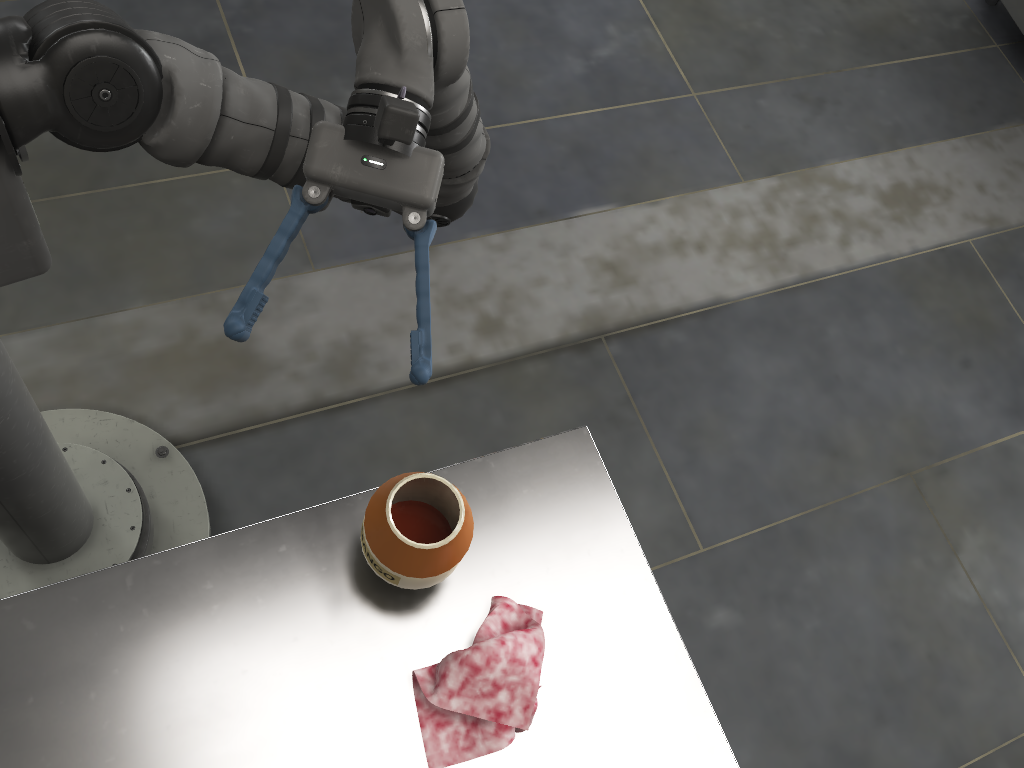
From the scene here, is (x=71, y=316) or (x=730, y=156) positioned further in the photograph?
(x=730, y=156)

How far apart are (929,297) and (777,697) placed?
1.25 meters

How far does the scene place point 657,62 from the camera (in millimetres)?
2752

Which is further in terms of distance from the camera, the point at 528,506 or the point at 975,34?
the point at 975,34

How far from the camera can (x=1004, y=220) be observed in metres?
2.79

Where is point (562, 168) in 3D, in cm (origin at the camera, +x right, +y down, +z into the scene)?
(13.6, -57.9, 249.0)

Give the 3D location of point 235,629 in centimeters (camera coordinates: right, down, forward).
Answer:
(-29.5, 26.2, 98.8)

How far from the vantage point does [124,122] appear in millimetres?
798

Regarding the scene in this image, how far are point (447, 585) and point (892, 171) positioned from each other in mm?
2271

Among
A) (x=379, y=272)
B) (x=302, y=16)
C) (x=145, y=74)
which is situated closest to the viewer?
(x=145, y=74)

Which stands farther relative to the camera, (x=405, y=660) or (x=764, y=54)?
(x=764, y=54)

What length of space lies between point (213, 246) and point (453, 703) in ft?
4.88

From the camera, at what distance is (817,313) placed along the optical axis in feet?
8.10

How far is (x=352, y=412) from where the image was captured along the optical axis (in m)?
2.05

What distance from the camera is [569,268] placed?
2.35 m

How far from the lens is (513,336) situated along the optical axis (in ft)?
7.30

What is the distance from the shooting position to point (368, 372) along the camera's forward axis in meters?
2.10

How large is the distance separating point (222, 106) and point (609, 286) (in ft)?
5.21

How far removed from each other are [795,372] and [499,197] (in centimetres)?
88.2

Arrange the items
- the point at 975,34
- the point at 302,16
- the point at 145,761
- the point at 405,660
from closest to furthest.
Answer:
the point at 145,761
the point at 405,660
the point at 302,16
the point at 975,34

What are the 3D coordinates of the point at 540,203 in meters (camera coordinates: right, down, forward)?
(0.074, -0.471, 2.421)

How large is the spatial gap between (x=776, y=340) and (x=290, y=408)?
123.8 cm

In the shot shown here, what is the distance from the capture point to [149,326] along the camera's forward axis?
2028 mm
